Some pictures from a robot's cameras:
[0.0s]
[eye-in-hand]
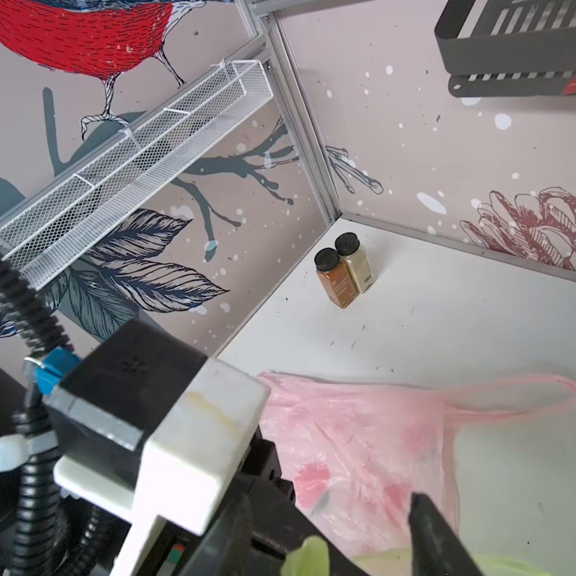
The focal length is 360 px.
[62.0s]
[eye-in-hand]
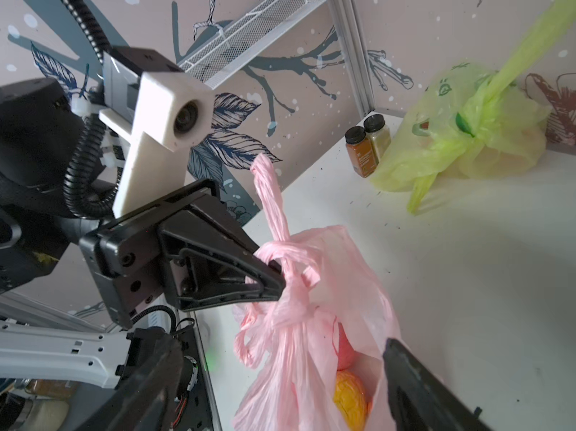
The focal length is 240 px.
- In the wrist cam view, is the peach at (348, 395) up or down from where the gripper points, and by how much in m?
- Down 0.236 m.
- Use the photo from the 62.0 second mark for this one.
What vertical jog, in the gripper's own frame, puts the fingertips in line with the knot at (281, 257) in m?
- Up 0.003 m.
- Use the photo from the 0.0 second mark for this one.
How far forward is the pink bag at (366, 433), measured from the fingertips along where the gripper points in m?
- 0.326 m.
